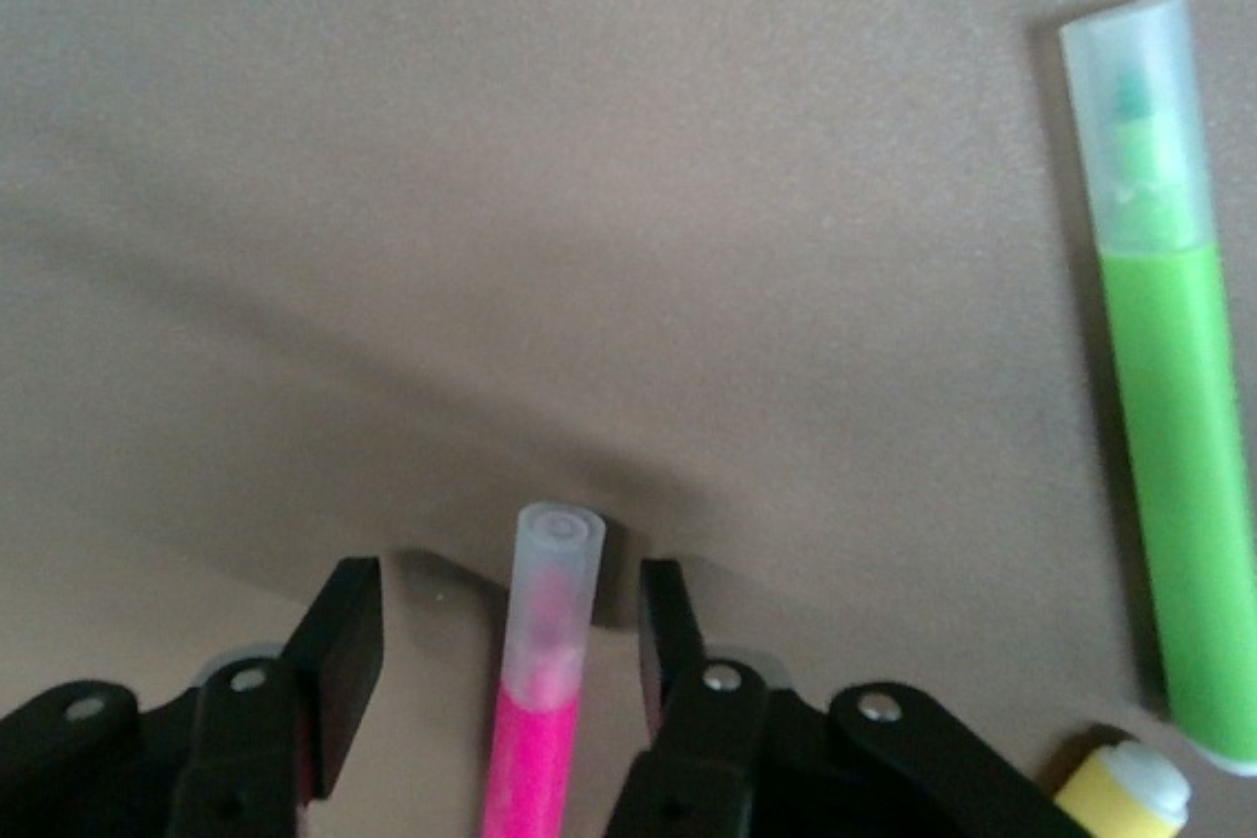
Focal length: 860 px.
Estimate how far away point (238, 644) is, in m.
0.17
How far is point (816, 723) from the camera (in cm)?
11.3
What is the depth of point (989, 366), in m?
0.14
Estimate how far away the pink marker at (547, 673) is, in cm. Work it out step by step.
True span ≈ 1.5 cm
Edges: (501, 668), (582, 677)
Span in the image = √((582 - 501)² + (677 - 668)²) = 81 px
Distance from the camera = focal length × true span / span in the image = 860 × 1.5 / 81 = 15.9 cm
